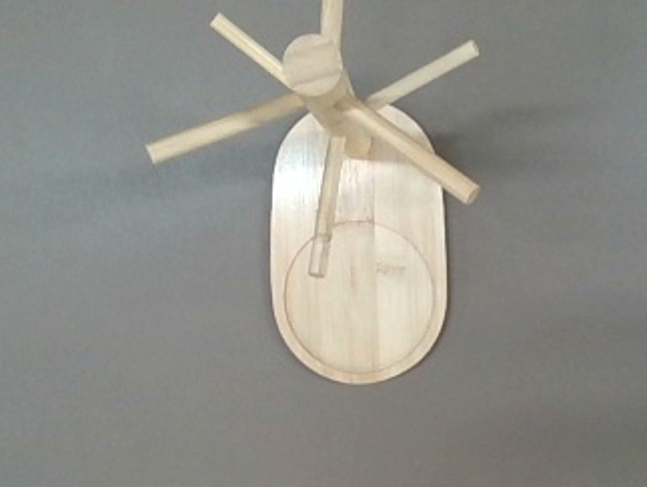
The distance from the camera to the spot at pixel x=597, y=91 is 23.5 inches.
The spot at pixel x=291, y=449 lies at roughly 24.7 inches from the camera.
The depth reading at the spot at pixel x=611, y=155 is 23.5 inches.
